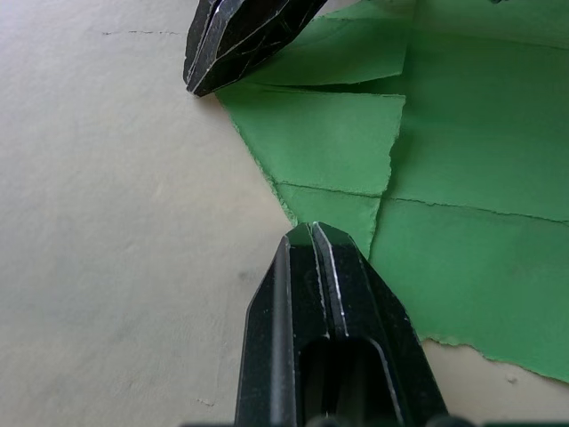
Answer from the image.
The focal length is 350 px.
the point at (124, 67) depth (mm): 136
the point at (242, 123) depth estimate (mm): 122
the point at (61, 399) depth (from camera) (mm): 87
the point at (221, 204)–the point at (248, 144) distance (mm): 23
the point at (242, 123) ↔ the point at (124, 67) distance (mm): 56
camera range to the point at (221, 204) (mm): 110
